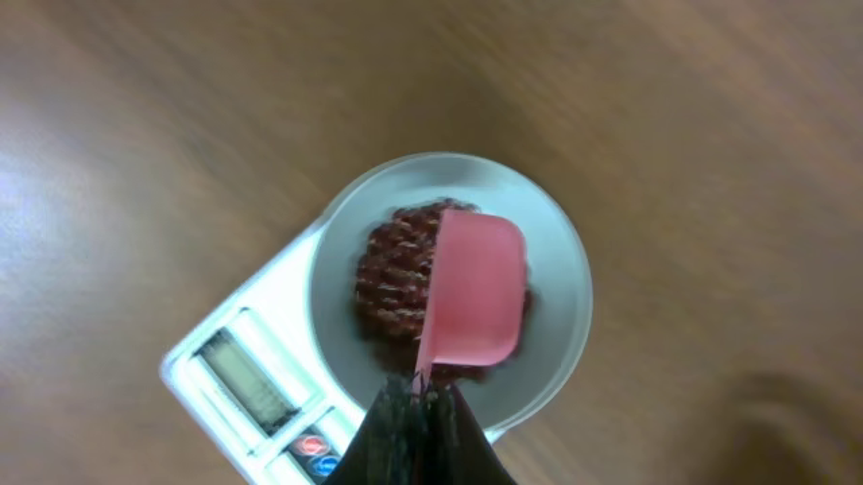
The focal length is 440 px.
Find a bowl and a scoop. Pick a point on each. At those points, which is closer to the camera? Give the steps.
Bowl: pixel (424, 177), depth ≈ 20.5 cm
Scoop: pixel (472, 325), depth ≈ 11.1 cm
Compare the depths: 11.1 < 20.5
Answer: scoop
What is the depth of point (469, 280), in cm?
11.3
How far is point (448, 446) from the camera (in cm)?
6.4
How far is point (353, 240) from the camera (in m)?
0.21
